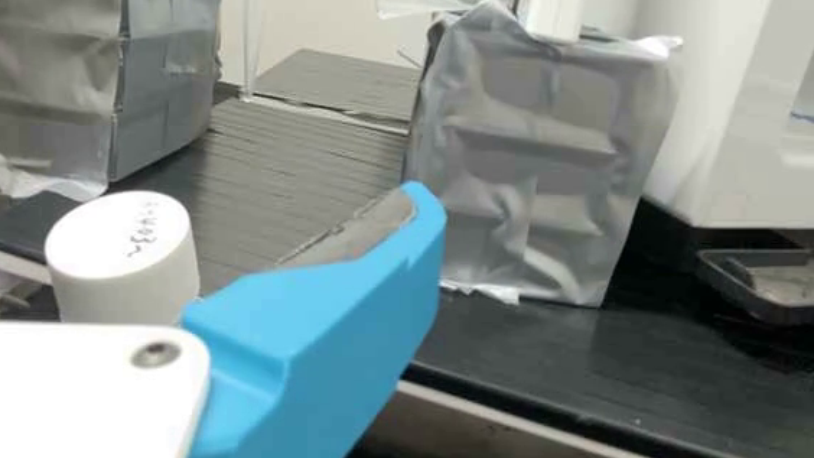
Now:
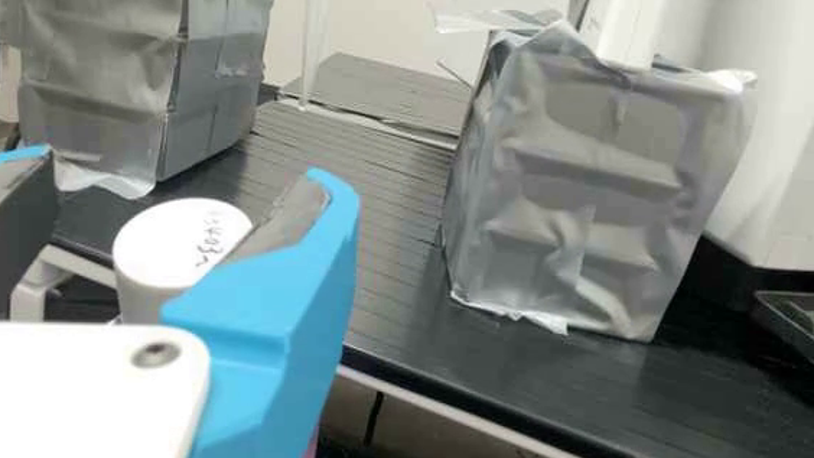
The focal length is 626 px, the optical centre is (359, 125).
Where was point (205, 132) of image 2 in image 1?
[158, 131]
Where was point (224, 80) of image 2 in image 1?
[173, 77]
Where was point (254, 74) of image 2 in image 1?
[207, 71]
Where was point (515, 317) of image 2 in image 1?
[467, 291]
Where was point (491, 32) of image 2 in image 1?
[433, 15]
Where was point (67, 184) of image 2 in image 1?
[19, 191]
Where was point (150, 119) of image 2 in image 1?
[98, 120]
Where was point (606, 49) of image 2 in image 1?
[535, 24]
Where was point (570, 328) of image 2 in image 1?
[522, 298]
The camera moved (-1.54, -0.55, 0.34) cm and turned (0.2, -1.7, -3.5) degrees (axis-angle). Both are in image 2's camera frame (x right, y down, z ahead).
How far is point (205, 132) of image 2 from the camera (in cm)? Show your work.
Same point in image 1: (158, 131)
Lens distortion: small
Without the rotation = (158, 131) rotated by (-0.2, 1.7, 3.5) degrees = (178, 122)
Shift in x = 178 - 205 = -27 px
Pixels from centre = 178 - 359 = -181 px
Depth = (focal length × move right - pixels from centre × move ahead) / shift = (626 × (-1.54) - (-181) × 0.34) / (-27) = (-964.04 - (-61.54)) / (-27) = -902.5 / (-27) = 33.4 cm
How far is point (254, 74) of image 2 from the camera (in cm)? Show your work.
Same point in image 1: (207, 71)
Lens distortion: small
Without the rotation = (207, 71) rotated by (-0.2, 1.7, 3.5) degrees = (230, 65)
Shift in x = 230 - 254 = -24 px
Pixels from centre = 230 - 359 = -129 px
Depth = (focal length × move right - pixels from centre × move ahead) / shift = (626 × (-1.54) - (-129) × 0.34) / (-24) = (-964.04 - (-43.86)) / (-24) = -920.18 / (-24) = 38.3 cm
